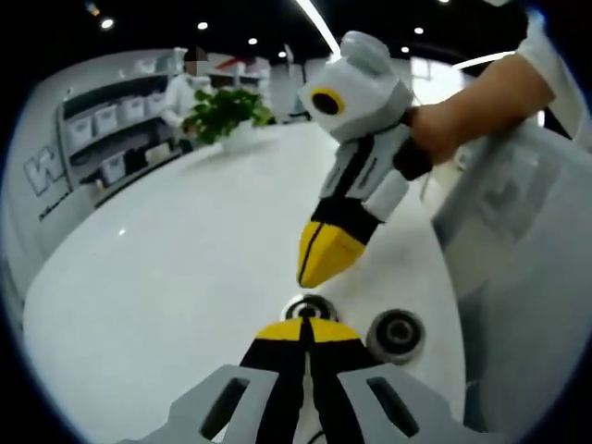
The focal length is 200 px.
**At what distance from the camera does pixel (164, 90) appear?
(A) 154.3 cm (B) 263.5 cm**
A

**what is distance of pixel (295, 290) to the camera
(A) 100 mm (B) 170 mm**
B

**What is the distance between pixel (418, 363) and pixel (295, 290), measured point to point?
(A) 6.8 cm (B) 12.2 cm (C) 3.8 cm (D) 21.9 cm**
B

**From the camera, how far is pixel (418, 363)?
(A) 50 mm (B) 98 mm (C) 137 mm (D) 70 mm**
B

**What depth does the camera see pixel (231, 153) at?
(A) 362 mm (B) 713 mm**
B

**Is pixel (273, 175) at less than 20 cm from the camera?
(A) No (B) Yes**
A

